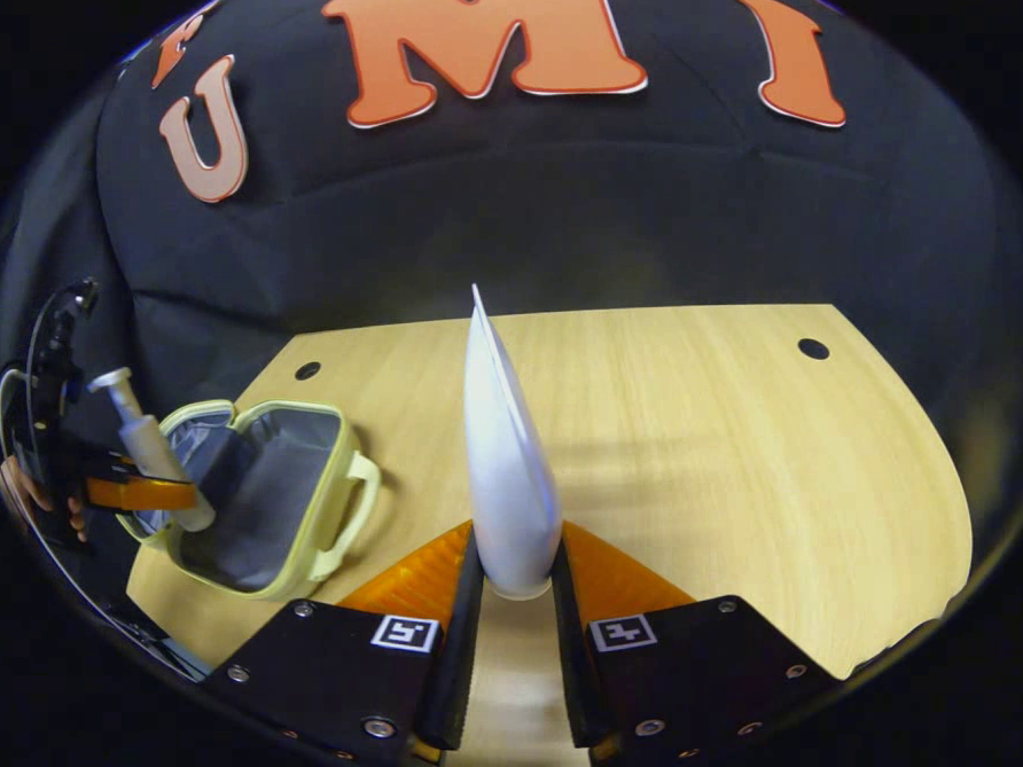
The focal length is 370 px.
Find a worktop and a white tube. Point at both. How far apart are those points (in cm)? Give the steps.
Worktop: pixel (713, 458), depth ≈ 33.7 cm
White tube: pixel (501, 458), depth ≈ 10.2 cm
Gap in the image plane ≈ 23.1 cm
Depth gap = 33.7 - 10.2 = 23.5 cm
Straight-line distance = sqrt(gap in the image plane^2 + depth gap^2) = sqrt(23.1^2 + 23.5^2) = 33.0 cm
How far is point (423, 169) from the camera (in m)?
0.40
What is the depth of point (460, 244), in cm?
49.4
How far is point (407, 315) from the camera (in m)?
0.62
